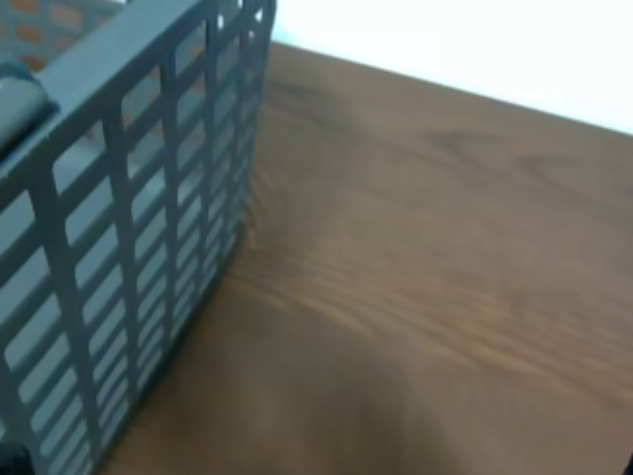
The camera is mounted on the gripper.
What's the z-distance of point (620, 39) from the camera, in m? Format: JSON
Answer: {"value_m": 0.594}
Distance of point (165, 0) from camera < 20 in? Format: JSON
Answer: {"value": true}
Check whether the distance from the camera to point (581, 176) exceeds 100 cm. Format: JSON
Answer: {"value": false}
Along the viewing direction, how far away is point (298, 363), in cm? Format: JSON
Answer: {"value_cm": 41.9}
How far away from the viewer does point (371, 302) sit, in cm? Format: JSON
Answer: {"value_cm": 46.3}
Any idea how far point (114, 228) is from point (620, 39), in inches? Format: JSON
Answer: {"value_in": 21.3}
